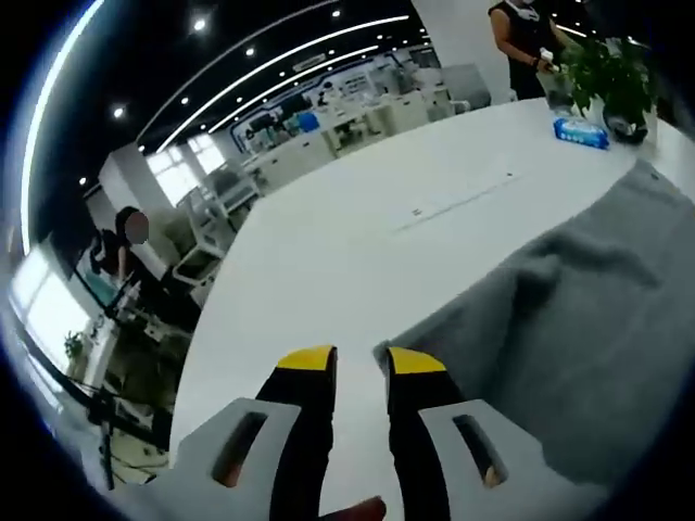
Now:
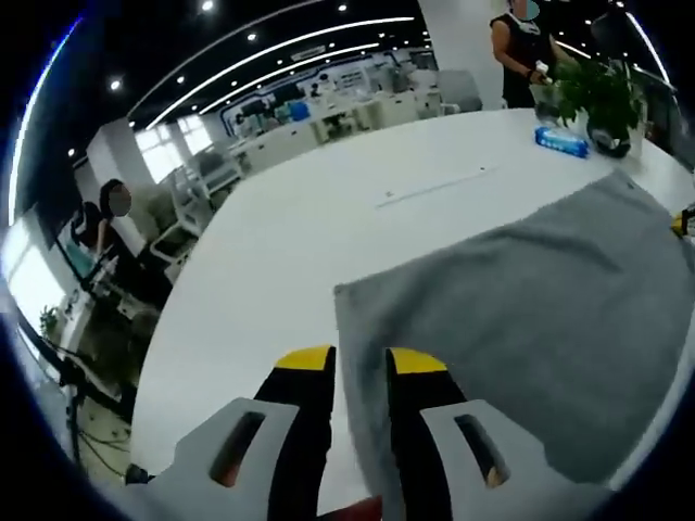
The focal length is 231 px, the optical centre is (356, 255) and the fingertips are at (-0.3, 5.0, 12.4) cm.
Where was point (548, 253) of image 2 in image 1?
[587, 268]
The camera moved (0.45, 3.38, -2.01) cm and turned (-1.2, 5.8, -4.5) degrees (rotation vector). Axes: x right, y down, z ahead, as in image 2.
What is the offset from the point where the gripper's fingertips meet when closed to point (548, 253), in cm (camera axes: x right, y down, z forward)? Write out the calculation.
Match in image 1: (587, 268)
Lens distortion: too large to triangulate
Depth ~ 20.1 cm
Right of the camera ~ 22.6 cm
Down from the camera ~ -0.2 cm
From the fingertips = (right, down, depth) - fingertips = (22.6, -0.2, 20.1) - (-0.3, 5.0, 12.4) = (22.9, -5.2, 7.7) cm
If I closed now, would that point be between the fingertips? no
